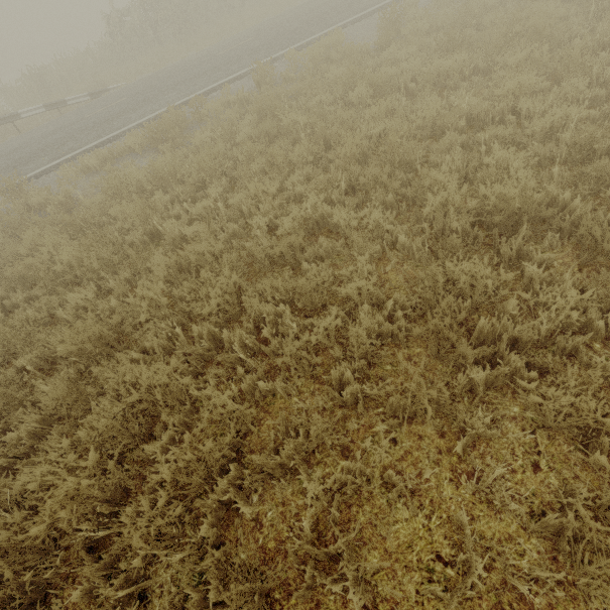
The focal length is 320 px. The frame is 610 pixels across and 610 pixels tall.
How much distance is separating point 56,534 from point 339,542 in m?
2.55

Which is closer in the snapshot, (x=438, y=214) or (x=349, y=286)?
(x=349, y=286)

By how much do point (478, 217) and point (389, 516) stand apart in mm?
3495

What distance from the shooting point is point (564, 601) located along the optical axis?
2002 mm

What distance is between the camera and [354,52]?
27.6ft

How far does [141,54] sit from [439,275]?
24.2 meters

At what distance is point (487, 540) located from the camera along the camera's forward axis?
7.40 feet

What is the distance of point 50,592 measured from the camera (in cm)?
265

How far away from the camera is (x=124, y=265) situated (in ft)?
17.2

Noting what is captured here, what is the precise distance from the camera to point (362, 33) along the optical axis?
34.2 feet

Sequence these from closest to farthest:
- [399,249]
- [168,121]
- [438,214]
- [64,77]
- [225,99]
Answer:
[438,214] → [399,249] → [168,121] → [225,99] → [64,77]

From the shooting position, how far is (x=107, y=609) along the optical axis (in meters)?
2.33

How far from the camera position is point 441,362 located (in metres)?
3.13

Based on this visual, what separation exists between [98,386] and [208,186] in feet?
13.4

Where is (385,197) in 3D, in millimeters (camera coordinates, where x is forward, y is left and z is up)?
(4419, -1098, 1472)

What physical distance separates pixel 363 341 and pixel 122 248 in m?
4.72

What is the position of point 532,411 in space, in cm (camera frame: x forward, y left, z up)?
(268, -186, -87)

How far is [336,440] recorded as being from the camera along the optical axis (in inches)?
108

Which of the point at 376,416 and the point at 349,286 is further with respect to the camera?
the point at 349,286

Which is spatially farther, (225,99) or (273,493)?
(225,99)

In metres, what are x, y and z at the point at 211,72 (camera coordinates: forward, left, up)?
(11.66, 3.42, 8.49)

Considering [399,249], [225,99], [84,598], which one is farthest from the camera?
[225,99]

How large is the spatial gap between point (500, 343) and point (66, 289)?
605cm
